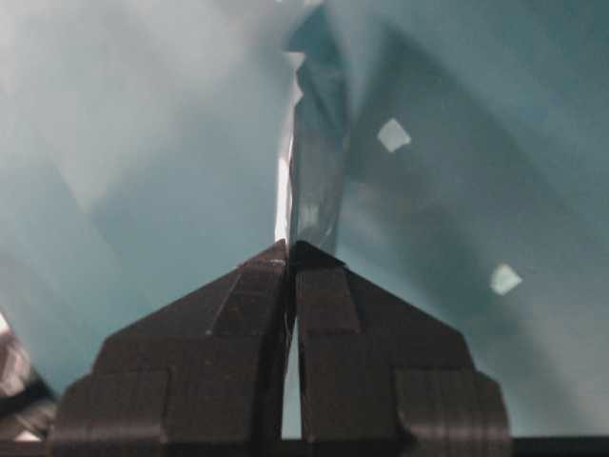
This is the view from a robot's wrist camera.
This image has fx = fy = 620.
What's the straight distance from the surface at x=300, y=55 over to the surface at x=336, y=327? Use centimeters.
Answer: 22.7 centimeters
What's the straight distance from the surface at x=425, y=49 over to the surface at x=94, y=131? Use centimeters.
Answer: 19.3 centimeters
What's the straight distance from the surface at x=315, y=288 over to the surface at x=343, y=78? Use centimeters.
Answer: 19.7 centimeters
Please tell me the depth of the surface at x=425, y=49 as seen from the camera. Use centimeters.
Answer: 27.5 centimeters
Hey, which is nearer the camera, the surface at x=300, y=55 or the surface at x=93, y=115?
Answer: the surface at x=300, y=55
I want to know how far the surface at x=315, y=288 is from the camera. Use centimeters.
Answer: 11.4 centimeters
